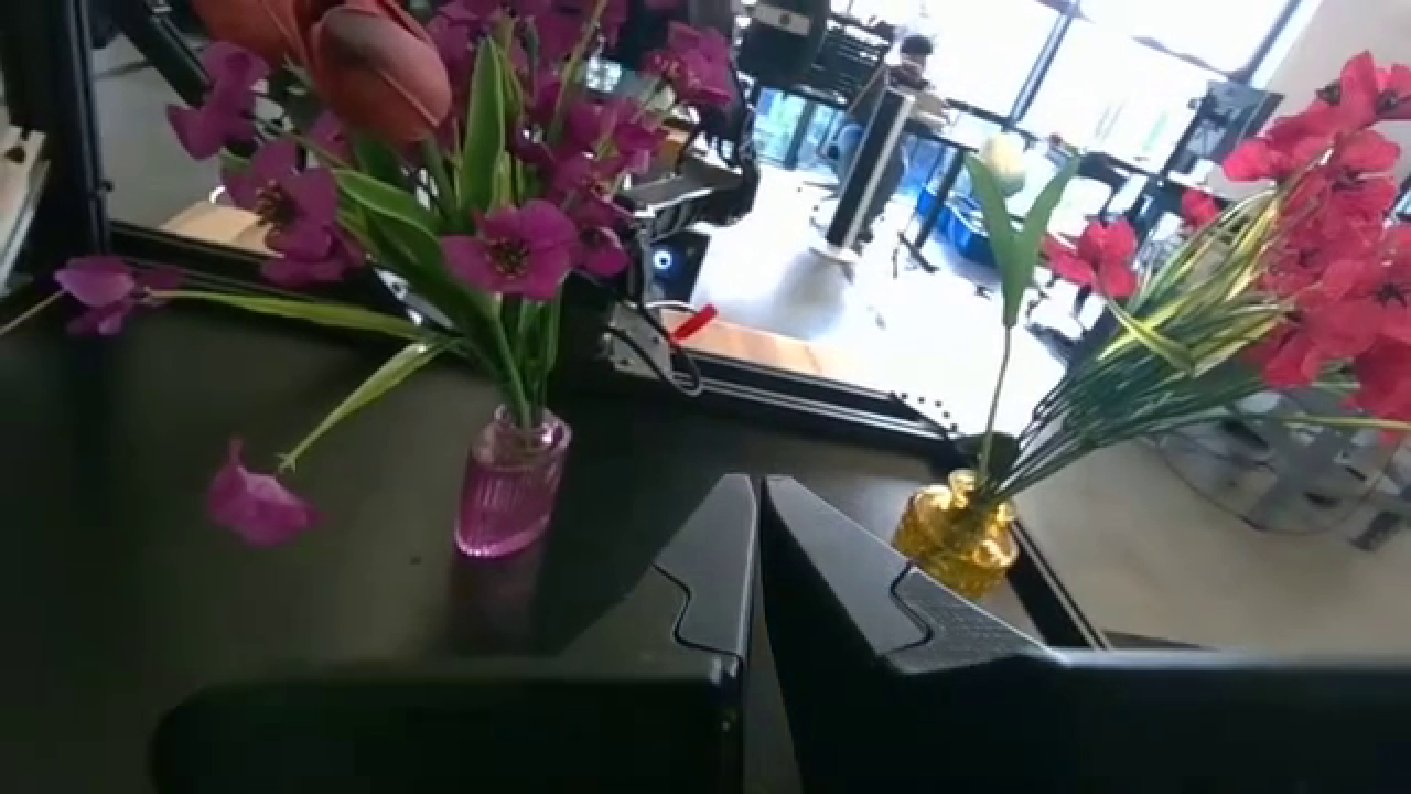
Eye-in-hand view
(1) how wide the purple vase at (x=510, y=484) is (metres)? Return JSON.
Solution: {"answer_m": 0.055}
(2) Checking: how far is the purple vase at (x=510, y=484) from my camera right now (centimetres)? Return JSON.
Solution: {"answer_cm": 39.1}
